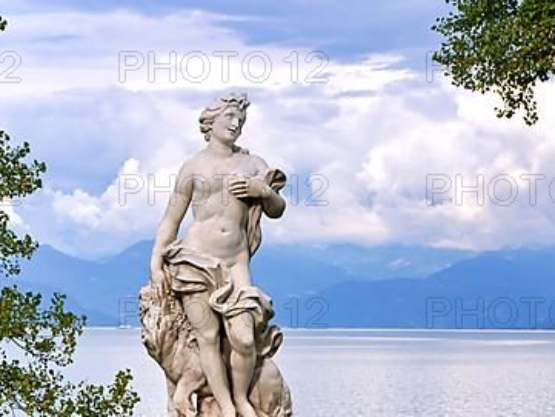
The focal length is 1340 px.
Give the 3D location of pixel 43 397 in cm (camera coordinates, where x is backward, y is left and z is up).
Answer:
(-1177, 206, -167)

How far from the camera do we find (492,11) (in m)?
14.3

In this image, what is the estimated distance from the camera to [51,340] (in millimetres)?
11836

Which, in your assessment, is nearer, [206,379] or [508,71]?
[206,379]

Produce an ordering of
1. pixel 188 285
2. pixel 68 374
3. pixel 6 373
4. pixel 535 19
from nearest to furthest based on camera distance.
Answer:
1. pixel 188 285
2. pixel 6 373
3. pixel 535 19
4. pixel 68 374

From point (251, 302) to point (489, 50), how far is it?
6941 millimetres

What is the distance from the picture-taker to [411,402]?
47.7m

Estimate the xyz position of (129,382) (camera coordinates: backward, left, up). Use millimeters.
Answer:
(-12621, 1393, -1639)

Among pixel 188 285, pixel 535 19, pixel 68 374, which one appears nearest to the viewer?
pixel 188 285

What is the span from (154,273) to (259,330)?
0.73 m

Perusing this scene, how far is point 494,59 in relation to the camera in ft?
46.4

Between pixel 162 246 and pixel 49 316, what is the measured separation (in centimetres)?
396

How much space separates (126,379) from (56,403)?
28.0 inches

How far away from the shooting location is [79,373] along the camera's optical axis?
56.9m

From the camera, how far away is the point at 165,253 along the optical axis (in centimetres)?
816

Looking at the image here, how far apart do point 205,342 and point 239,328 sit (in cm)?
24

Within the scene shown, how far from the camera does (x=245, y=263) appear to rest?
8197 mm

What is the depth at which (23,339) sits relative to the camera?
11.7m

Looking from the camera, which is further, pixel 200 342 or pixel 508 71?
pixel 508 71

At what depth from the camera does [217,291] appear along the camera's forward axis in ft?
26.2

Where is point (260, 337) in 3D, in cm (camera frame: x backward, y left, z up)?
(-812, 10, -78)

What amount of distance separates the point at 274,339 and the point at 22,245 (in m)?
4.26

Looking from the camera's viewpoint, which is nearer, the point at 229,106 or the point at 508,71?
the point at 229,106
